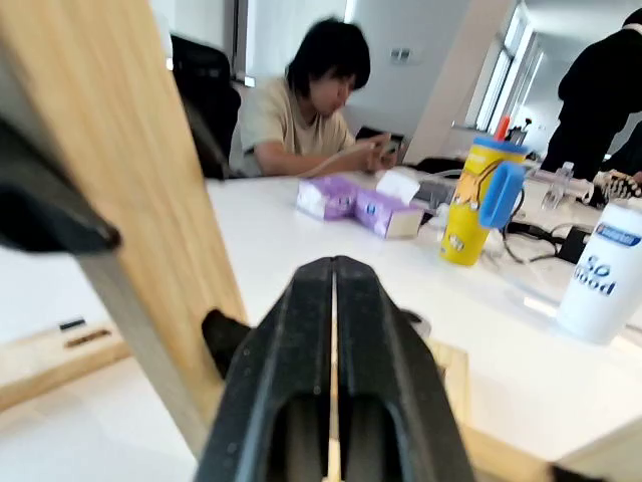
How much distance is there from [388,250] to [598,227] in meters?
0.266

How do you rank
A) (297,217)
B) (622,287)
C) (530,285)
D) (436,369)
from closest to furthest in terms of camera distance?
(436,369) → (622,287) → (530,285) → (297,217)

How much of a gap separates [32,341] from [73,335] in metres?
0.024

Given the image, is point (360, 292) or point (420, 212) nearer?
point (360, 292)

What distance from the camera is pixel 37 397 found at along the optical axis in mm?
196

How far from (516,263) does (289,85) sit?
0.844 m

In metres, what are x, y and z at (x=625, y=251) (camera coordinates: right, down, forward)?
(0.340, -0.004, 0.342)

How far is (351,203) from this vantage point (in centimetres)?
63.4

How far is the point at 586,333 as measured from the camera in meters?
0.364

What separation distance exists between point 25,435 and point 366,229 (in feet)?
1.681

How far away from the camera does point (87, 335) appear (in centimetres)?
22.8

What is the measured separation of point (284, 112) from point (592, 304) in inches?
35.52

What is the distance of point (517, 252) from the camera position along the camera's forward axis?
1.910 ft

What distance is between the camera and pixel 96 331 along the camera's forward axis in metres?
0.233

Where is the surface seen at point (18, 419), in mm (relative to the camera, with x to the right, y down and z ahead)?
(-188, 100, 182)

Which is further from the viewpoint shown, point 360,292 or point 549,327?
point 549,327

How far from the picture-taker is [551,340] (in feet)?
1.123

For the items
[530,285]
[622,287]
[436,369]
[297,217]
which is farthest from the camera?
[297,217]

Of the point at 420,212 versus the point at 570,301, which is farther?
the point at 420,212

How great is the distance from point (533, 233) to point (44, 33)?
0.811m

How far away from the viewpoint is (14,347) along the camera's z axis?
0.679 ft

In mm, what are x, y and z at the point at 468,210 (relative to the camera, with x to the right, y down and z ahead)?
(223, -70, 476)

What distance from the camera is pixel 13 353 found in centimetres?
20.3
